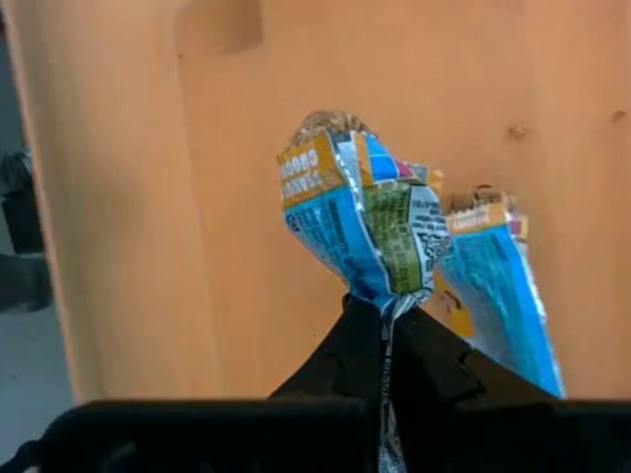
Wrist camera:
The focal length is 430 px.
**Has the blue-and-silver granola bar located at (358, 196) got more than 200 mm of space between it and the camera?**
No

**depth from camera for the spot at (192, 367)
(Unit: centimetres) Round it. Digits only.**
19

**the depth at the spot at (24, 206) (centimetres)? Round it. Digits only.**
20

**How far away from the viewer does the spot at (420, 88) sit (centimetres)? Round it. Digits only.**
16

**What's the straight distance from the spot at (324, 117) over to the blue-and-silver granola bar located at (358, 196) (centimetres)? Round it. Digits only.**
2

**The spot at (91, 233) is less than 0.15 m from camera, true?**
No

